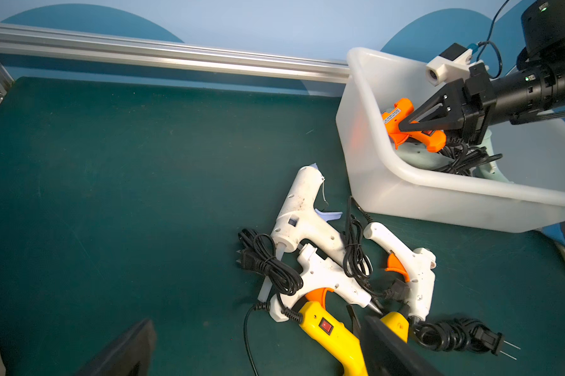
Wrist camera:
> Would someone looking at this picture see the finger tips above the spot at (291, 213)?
No.
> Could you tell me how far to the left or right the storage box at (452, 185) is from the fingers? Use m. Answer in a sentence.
The horizontal offset in the image from the tool tip to the storage box at (452, 185) is 0.227 m to the right.
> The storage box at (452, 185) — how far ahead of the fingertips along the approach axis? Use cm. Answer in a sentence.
Ignoring sideways offset, the storage box at (452, 185) is ahead of the fingertips along the tool axis by 16.6 cm.
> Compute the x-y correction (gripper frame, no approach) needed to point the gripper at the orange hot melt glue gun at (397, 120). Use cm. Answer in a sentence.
In the end effector's frame, pointing the fingers straight at the orange hot melt glue gun at (397, 120) calls for a shift of 23.2 cm to the right and 3.5 cm up.
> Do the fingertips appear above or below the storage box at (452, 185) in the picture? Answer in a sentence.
In the picture, the fingertips are below the storage box at (452, 185).
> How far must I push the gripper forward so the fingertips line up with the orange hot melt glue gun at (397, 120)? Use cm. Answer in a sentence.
The forward distance from the fingertips along the approach axis to the orange hot melt glue gun at (397, 120) is 31.0 cm.
